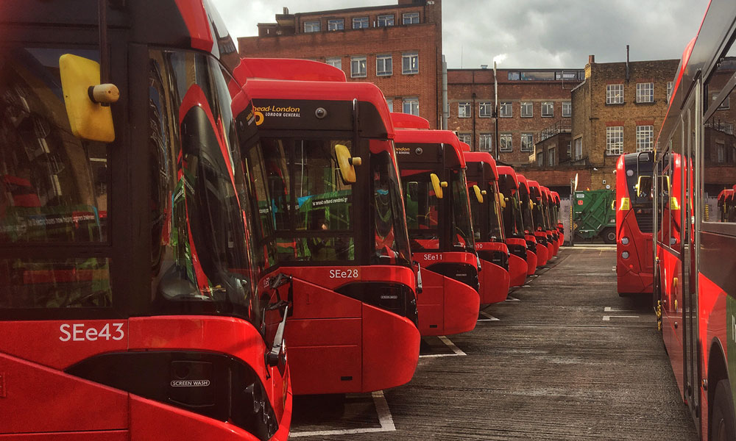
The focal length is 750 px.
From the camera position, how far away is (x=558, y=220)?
44.4 metres

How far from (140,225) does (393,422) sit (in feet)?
14.0

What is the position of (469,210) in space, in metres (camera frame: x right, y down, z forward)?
(1.54, -0.15, 11.35)

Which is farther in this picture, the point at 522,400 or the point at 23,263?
the point at 522,400

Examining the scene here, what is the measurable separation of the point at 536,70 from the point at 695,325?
77.4 metres

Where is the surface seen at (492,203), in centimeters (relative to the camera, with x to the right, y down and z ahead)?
(254, -34, 1533)

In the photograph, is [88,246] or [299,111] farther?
[299,111]

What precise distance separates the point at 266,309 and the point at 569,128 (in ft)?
230

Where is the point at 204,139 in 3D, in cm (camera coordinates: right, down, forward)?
(-74, -37, 339)

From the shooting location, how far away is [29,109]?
3.18 m

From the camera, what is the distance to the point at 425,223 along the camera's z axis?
35.6 feet

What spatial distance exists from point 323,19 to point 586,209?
87.0ft

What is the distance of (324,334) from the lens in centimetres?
677

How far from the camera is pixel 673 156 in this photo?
22.9ft

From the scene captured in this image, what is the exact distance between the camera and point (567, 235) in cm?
4991

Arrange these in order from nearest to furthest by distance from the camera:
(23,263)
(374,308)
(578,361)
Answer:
(23,263) < (374,308) < (578,361)

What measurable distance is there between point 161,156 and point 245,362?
3.29 ft

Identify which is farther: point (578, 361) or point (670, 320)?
point (578, 361)

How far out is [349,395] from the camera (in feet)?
26.6

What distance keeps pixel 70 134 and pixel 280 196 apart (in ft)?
12.0

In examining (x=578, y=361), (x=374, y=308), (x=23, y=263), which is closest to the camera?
(x=23, y=263)

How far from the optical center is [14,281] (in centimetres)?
317

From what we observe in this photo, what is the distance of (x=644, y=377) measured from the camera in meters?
8.73
